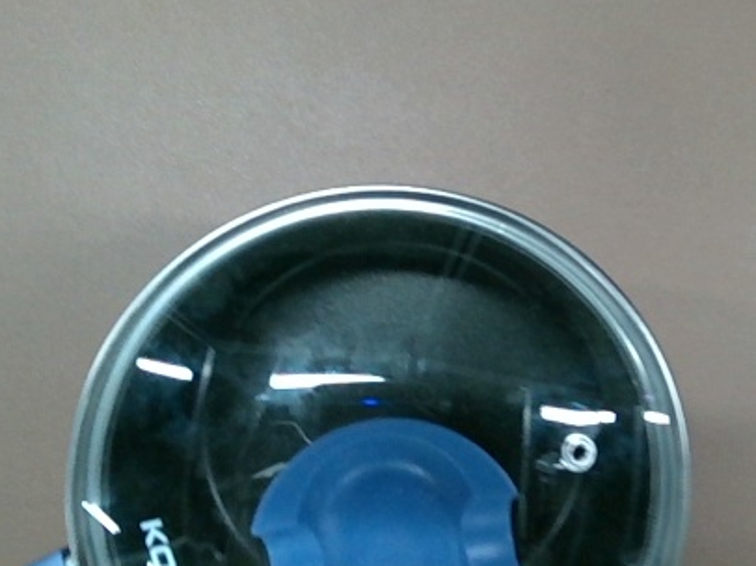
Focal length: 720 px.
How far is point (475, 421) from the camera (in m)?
0.248
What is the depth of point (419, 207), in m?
0.198
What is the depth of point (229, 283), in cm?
20.4
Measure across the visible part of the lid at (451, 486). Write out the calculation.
Real span ≈ 17.8 cm
Edge pixels: (69, 486), (688, 486)
Apparent span = 688 - 69 = 619 px
